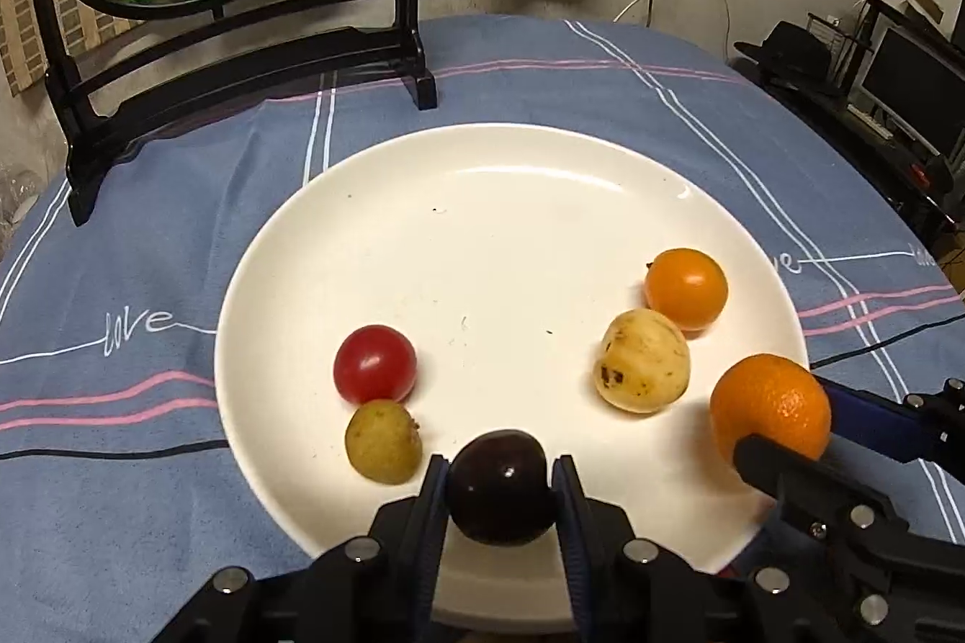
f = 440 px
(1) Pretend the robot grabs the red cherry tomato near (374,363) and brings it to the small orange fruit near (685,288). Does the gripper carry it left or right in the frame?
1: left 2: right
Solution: 2
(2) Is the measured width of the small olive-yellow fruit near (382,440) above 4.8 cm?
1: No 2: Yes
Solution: 1
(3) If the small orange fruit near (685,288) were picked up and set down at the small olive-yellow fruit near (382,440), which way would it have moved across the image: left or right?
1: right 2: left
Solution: 2
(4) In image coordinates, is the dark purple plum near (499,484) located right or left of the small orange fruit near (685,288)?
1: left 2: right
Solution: 1
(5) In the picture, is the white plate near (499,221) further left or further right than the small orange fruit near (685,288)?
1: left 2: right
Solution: 1
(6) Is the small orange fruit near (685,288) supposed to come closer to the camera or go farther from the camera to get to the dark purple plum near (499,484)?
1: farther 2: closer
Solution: 2
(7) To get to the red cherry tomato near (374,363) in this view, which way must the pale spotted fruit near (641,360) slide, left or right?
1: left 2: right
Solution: 1
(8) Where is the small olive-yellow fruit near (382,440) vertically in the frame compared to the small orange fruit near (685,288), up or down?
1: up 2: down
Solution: 2
